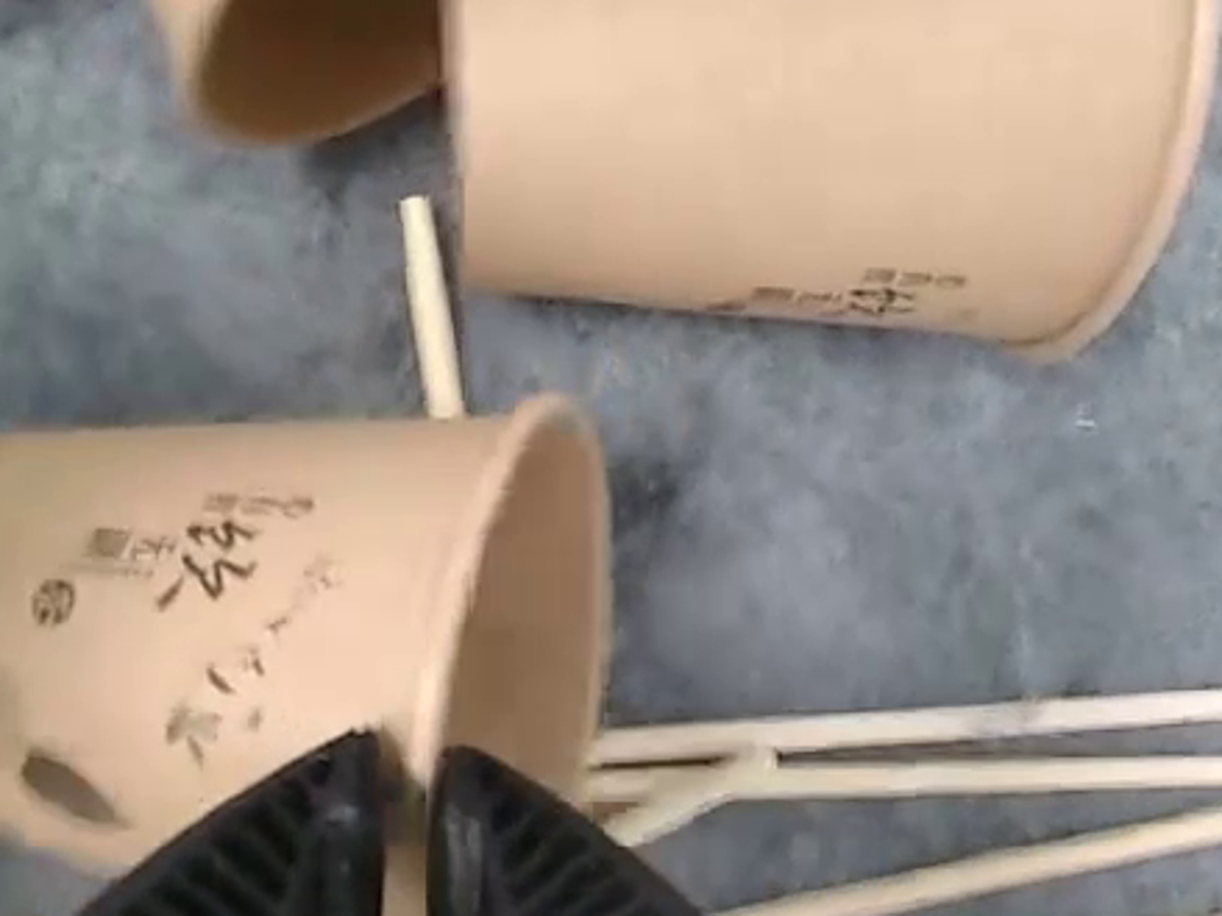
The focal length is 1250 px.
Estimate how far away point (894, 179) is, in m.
0.163
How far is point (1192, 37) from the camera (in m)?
0.150
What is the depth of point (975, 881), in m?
0.226
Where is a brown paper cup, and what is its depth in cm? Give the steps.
Position in the image: (864, 118)
Endpoints: (457, 132), (1201, 132)
Apparent size = 1201 - 457 = 744 px
Real size ~ 9.2 cm
Depth = focal length * real size / apparent size = 1250 * 9.2 / 744 = 15.5 cm
